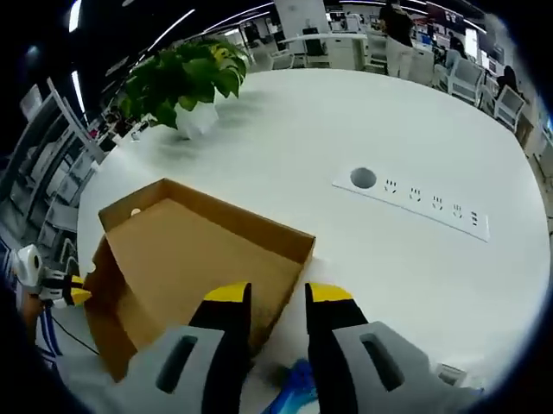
From the lens, the box located at (191, 259) is about 0.193 metres away.
The depth at the spot at (259, 162) is 0.325 metres.
Going straight from the spot at (122, 193) to the box located at (191, 259) covers 0.484 metres.
